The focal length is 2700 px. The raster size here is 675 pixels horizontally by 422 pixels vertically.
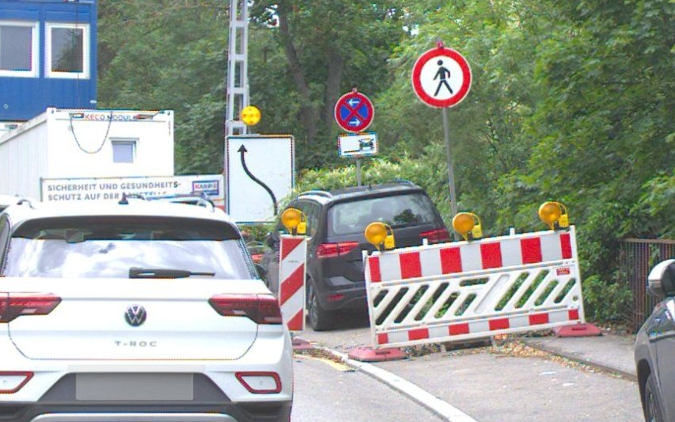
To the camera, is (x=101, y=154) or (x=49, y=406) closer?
(x=49, y=406)

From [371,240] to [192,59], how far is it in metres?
28.3

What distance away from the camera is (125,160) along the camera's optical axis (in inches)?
2037

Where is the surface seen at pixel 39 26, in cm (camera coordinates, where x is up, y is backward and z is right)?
(400, -5905, -651)

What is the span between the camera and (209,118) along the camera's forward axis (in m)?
59.2

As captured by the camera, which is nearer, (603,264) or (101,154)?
(603,264)

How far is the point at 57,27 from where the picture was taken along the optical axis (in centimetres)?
5924

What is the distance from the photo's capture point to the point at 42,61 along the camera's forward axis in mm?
65175

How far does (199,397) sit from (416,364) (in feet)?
41.1

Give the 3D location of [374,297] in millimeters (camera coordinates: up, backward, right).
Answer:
(-1008, -31701, 440)

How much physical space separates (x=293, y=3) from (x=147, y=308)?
41.4m

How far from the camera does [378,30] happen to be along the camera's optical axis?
5522cm

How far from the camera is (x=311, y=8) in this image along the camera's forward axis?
55780mm

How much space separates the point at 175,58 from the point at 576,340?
34171 mm

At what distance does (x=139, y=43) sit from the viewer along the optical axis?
69.1 meters

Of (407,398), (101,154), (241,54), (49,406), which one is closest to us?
(49,406)

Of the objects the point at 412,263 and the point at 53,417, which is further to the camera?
the point at 412,263

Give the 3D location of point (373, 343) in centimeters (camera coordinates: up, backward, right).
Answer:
(-144, -2952, 40)

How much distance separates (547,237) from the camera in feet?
98.9

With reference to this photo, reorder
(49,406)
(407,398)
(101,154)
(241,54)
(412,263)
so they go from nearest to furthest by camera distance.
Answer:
(49,406) < (407,398) < (412,263) < (101,154) < (241,54)

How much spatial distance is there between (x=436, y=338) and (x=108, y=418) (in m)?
13.3

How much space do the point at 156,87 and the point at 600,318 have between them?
31.1 m

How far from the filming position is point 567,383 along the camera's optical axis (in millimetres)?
21546
